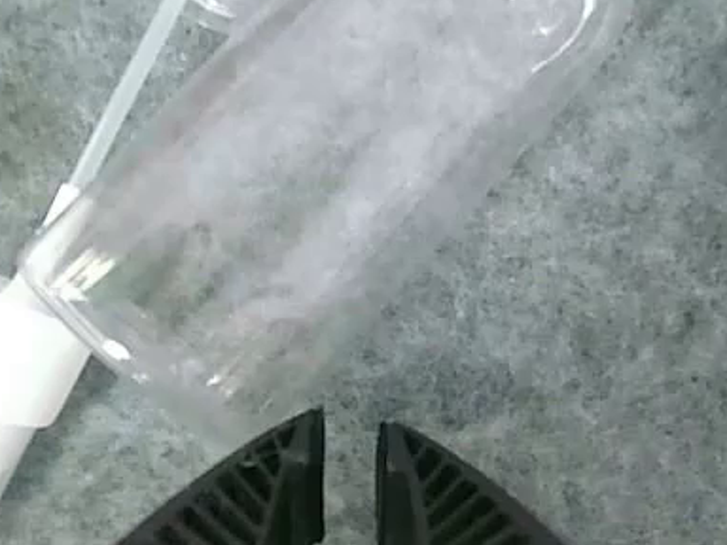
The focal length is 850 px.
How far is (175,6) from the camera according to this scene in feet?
0.524

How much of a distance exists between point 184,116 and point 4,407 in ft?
0.184

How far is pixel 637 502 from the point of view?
0.138 metres

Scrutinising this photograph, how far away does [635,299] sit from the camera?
14.4cm

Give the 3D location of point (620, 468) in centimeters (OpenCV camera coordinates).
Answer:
(4.3, 3.3, 13.9)

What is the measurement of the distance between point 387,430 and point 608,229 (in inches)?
2.08

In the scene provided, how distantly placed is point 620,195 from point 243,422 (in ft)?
0.250

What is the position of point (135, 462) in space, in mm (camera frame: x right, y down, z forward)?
(-38, 32, 145)

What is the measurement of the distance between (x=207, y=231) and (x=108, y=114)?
0.031 metres

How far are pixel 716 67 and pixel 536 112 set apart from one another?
34 mm

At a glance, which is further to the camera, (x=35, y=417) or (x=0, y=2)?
(x=0, y=2)

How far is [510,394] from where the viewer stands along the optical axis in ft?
0.468

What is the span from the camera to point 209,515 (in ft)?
0.351

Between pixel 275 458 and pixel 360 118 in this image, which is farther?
pixel 360 118

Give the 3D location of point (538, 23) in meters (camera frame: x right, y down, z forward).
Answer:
(0.031, -0.044, 0.151)

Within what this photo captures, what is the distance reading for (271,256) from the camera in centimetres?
14.4

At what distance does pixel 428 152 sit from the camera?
0.146 meters

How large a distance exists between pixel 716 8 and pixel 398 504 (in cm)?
10.7

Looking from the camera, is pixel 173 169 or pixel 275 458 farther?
pixel 173 169

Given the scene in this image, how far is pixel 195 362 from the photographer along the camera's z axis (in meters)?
0.143

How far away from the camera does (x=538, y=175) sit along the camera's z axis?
0.149 meters
